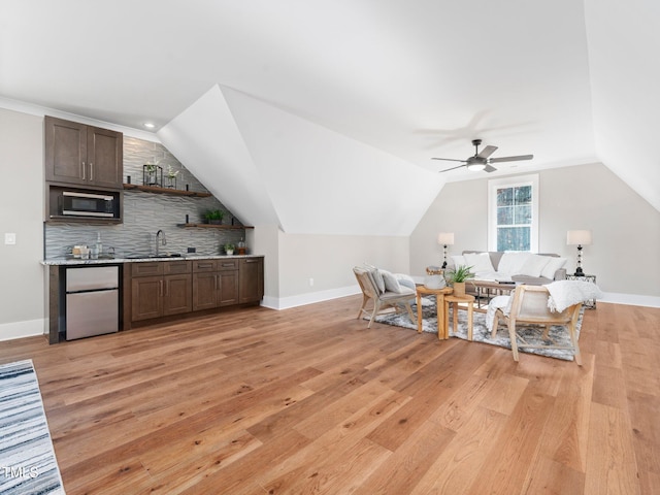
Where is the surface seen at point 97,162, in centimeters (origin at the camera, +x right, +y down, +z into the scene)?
(-299, -109, 405)

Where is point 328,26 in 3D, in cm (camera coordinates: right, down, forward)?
(-1, -164, 233)

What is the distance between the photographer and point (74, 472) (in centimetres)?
155

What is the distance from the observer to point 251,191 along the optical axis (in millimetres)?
4812

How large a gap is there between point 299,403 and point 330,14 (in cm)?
273

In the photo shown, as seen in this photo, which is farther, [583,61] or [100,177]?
[100,177]

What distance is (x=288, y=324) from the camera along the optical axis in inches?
170

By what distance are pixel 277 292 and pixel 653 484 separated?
14.8ft

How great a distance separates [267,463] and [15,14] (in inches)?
136

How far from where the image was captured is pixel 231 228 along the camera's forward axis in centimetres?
571

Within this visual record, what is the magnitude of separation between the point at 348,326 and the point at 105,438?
9.25 ft

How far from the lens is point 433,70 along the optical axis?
2943 mm

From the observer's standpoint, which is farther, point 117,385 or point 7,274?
point 7,274

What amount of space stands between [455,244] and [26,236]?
7.75m

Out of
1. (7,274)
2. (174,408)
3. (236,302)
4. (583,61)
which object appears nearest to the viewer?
(174,408)

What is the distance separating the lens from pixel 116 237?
449 cm

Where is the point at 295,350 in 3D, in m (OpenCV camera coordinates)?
(-0.36, 1.07, 3.29)

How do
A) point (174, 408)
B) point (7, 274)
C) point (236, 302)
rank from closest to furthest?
point (174, 408) → point (7, 274) → point (236, 302)

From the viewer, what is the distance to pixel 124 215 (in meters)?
4.58

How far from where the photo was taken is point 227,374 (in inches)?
106

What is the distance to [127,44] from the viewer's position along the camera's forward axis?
8.61 feet

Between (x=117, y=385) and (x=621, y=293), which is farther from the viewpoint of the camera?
(x=621, y=293)

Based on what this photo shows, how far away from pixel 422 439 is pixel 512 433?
55cm
